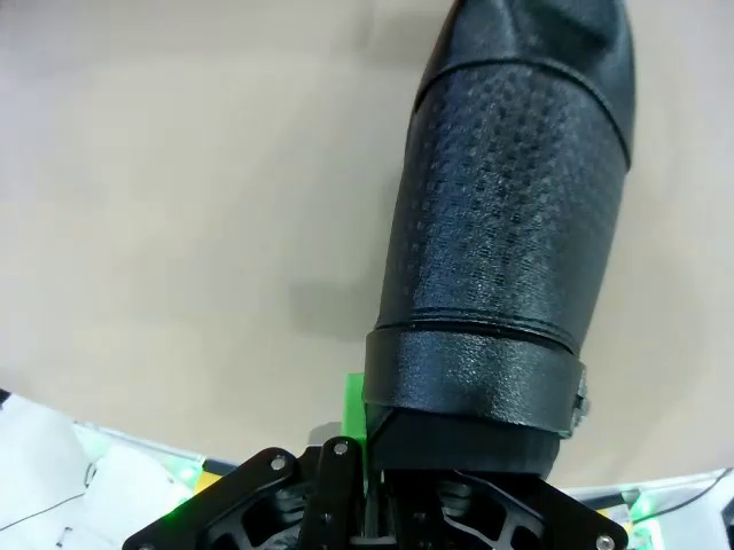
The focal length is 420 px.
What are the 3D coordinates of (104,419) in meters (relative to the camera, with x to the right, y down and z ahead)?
(-0.206, 0.107, 0.272)

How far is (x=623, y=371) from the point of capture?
7.71 inches

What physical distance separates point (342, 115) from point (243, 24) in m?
0.058

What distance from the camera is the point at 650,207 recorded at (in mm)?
155

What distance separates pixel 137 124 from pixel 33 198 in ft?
0.323

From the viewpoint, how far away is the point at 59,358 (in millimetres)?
248

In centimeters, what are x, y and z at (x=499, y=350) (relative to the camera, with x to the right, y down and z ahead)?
(3.2, 1.6, 9.6)

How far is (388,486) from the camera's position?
9.4 centimetres

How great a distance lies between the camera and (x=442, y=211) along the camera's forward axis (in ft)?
0.344

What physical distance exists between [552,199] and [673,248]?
0.381 feet

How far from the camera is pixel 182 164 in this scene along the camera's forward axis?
173 mm

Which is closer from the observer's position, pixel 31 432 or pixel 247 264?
pixel 247 264

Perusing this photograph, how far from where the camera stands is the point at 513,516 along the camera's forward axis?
84 millimetres

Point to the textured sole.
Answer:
(505, 228)

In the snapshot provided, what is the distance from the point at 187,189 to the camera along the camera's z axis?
0.585 ft

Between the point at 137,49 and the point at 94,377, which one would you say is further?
the point at 94,377

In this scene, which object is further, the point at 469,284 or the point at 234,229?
the point at 234,229

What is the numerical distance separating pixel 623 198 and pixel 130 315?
0.263m
